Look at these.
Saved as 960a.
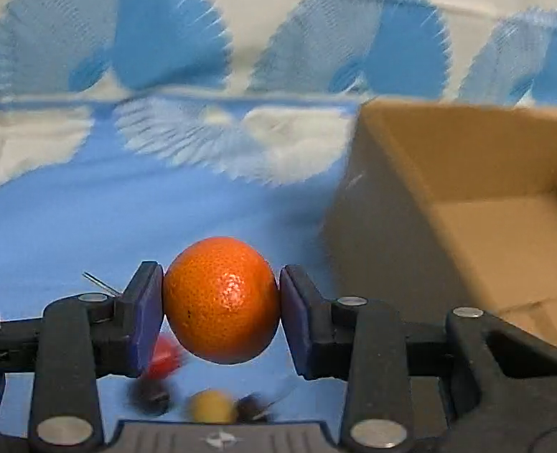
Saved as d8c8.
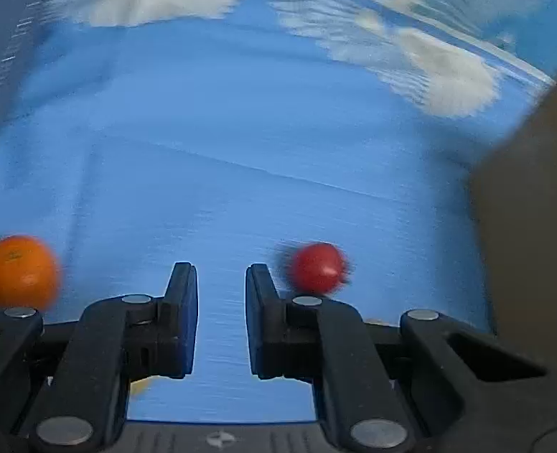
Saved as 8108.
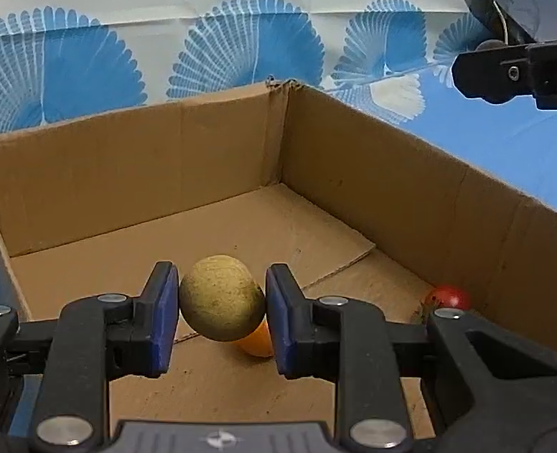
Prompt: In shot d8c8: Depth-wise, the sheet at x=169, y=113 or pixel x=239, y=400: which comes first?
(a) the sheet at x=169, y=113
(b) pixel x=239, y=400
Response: (b) pixel x=239, y=400

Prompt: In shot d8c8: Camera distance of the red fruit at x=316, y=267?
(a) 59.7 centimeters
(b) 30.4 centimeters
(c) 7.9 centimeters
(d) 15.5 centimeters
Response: (b) 30.4 centimeters

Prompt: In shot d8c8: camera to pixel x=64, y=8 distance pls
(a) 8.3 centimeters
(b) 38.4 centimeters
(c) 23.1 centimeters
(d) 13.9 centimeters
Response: (b) 38.4 centimeters

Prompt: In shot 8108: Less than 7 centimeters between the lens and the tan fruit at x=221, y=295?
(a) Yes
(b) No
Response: (b) No

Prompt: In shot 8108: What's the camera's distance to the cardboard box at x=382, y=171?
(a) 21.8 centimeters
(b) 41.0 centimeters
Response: (b) 41.0 centimeters

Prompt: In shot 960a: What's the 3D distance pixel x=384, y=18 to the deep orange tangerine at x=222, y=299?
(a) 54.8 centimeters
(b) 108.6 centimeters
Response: (a) 54.8 centimeters

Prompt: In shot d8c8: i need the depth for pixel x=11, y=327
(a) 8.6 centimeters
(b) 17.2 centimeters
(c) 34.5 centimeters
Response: (a) 8.6 centimeters

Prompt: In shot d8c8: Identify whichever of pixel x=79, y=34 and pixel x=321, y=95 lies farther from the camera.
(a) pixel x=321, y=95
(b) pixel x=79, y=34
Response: (a) pixel x=321, y=95

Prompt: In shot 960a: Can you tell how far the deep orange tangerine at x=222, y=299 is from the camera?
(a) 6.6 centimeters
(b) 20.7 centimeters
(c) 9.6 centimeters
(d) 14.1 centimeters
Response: (d) 14.1 centimeters

